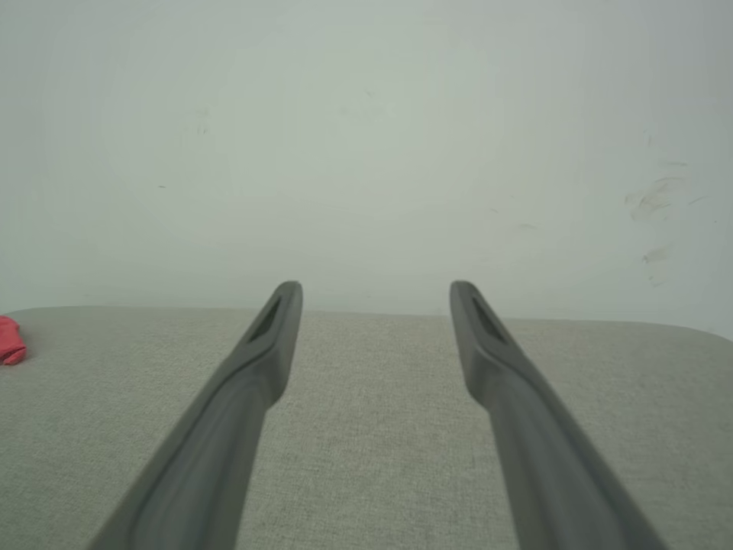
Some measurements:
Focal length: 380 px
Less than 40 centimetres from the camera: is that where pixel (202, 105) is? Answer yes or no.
No.
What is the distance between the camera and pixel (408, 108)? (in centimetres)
Roughly 57.7 centimetres from the viewpoint.
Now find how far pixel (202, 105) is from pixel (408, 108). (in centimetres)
The distance is about 35.2 centimetres.
